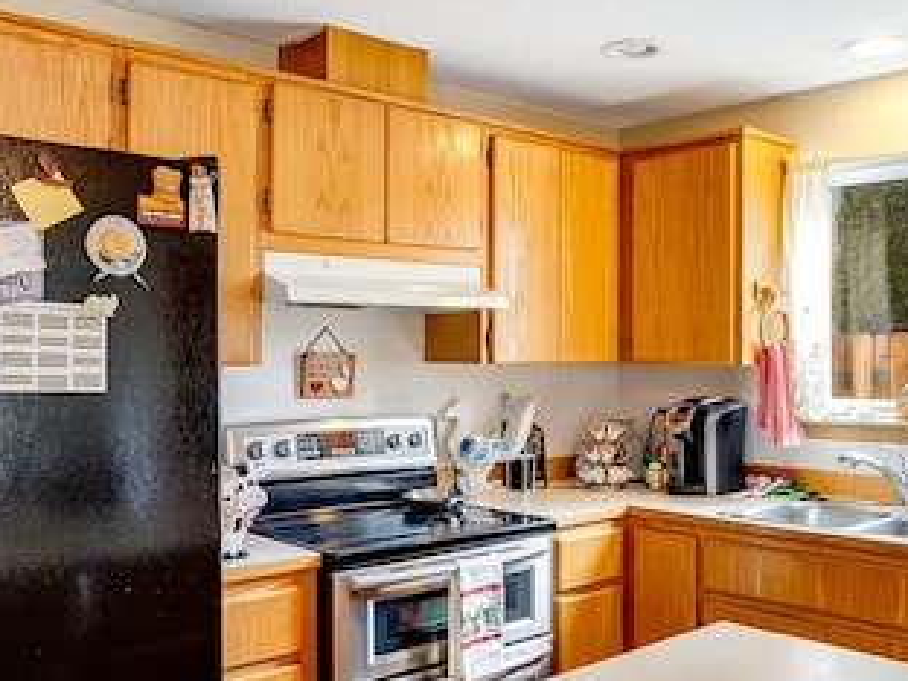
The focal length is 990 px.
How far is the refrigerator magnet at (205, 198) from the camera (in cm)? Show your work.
Edges: (203, 160), (203, 233)
Actual size ≈ 15.7 cm
Apparent size = 233 − 160 = 73 px
Distance = focal length × actual size ÷ apparent size = 990 × 15.7 ÷ 73 = 212.9 cm
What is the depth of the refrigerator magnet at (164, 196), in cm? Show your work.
Edges: (160, 164), (160, 227)
Actual size ≈ 13.3 cm
Apparent size = 227 − 164 = 63 px
Distance = focal length × actual size ÷ apparent size = 990 × 13.3 ÷ 63 = 209.0 cm
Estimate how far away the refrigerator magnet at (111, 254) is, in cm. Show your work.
Edges: (115, 214), (115, 279)
Actual size ≈ 13.2 cm
Apparent size = 279 − 214 = 65 px
Distance = focal length × actual size ÷ apparent size = 990 × 13.2 ÷ 65 = 201.0 cm
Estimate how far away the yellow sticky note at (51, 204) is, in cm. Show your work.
Edges: (21, 213), (71, 187)
Actual size ≈ 11.0 cm
Apparent size = √((71 − 21)² + (213 − 187)²) = 56 px
Distance = focal length × actual size ÷ apparent size = 990 × 11.0 ÷ 56 = 194.5 cm
